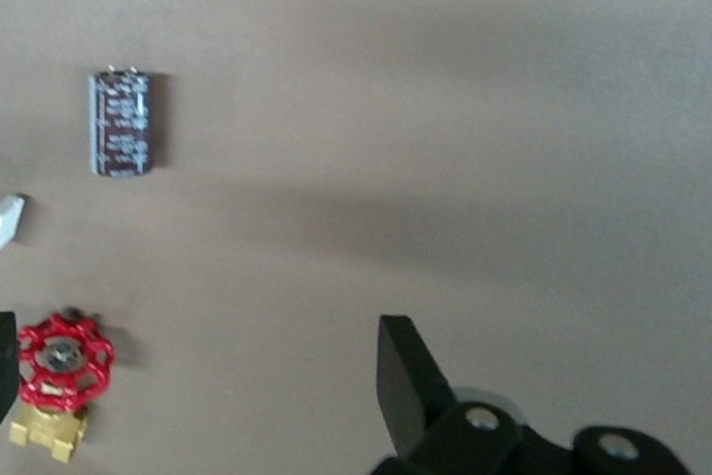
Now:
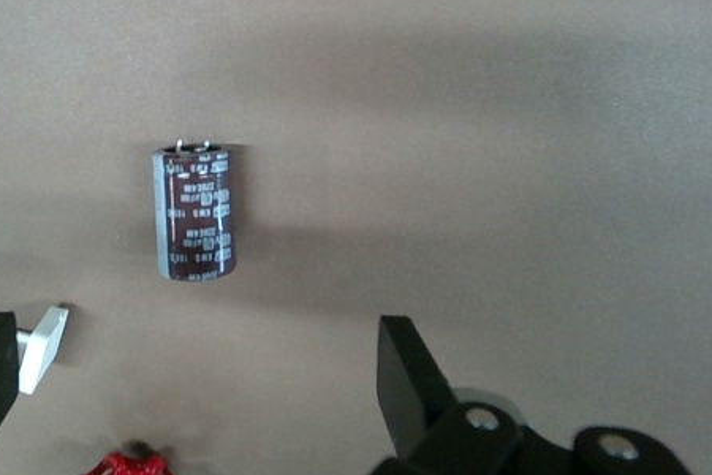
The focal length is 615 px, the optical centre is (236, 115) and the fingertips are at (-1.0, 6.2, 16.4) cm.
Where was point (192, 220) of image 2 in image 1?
[115, 128]
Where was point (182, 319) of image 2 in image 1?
[113, 211]
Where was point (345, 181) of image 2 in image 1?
[255, 112]
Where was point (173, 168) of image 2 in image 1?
[102, 86]
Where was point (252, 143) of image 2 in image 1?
[174, 73]
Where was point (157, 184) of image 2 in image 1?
[90, 99]
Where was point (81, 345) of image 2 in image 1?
[33, 229]
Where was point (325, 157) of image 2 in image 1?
[238, 91]
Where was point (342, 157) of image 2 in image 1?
[254, 93]
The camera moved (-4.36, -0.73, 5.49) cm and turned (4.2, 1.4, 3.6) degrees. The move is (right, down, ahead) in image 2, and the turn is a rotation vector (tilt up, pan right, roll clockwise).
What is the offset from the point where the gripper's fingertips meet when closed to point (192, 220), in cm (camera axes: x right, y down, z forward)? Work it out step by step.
Same point in image 1: (115, 128)
Lens distortion: small
Without the rotation = (115, 128) rotated by (-4.2, -1.4, -3.6) degrees = (101, 182)
Disparity in x = 101 − 192 = -91 px
Pixels from centre = 101 − 236 = -135 px
Depth = (focal length × move right − pixels from centre × move ahead) / disparity = (615 × (-4.36) − (-135) × 5.49) / (-91) = (-2681.4 − (-741.15)) / (-91) = -1940.25 / (-91) = 21.3 cm
Right of the camera = (x − centre x) × depth / focal length = (192 − 236) × 21.3 / 615 = -1.5 cm
Down from the camera = (y − centre y) × depth / focal length = (220 − 115) × 21.3 / 615 = 3.6 cm
Offset = (right, down, depth) − fingertips = (-1.5, 3.6, 21.3) − (-1.0, 6.2, 16.4) = (-0.5, -2.6, 4.9) cm
Between the fingers? no
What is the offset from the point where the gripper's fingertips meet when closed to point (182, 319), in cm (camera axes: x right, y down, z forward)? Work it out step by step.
Same point in image 1: (113, 211)
Lens distortion: small
Without the rotation = (113, 211) rotated by (-4.2, -1.4, -3.6) degrees = (103, 267)
Disparity in x = 103 − 182 = -79 px
Pixels from centre = 103 − 236 = -133 px
Depth = (focal length × move right − pixels from centre × move ahead) / disparity = (615 × (-4.36) − (-133) × 5.49) / (-79) = (-2681.4 − (-730.17)) / (-79) = -1951.23 / (-79) = 24.7 cm
Right of the camera = (x − centre x) × depth / focal length = (182 − 236) × 24.7 / 615 = -2.2 cm
Down from the camera = (y − centre y) × depth / focal length = (319 − 115) × 24.7 / 615 = 8.2 cm
Offset = (right, down, depth) − fingertips = (-2.2, 8.2, 24.7) − (-1.0, 6.2, 16.4) = (-1.2, 2.0, 8.3) cm
Between the fingers? no
